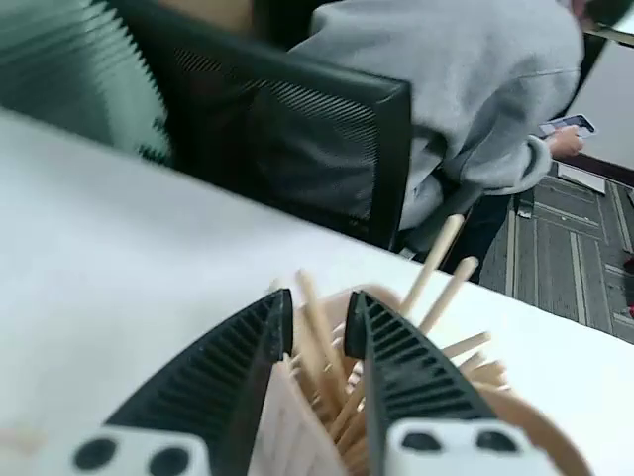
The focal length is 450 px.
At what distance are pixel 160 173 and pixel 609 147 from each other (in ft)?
6.887

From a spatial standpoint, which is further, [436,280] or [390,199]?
[390,199]

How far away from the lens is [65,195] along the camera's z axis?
17.96 inches

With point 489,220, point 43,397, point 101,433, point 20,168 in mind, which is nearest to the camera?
point 101,433

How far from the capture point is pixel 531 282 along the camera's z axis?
4.806ft

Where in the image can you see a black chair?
(298,139)

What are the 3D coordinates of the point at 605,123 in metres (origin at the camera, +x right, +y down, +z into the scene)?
(1.205, -0.494, 1.929)

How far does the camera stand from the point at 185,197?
48.1 cm

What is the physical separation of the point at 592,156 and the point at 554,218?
0.536 meters

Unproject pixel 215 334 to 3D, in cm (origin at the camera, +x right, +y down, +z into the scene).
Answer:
(-2.7, 2.3, 10.9)

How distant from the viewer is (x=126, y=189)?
0.476 meters

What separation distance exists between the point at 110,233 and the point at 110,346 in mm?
126

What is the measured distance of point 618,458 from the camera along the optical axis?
36.1 centimetres

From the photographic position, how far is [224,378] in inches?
3.77

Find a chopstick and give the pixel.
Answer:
(317, 338)

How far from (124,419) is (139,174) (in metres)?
0.457

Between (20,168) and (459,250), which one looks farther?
(459,250)

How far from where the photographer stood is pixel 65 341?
349 millimetres

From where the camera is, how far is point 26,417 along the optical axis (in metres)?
0.305
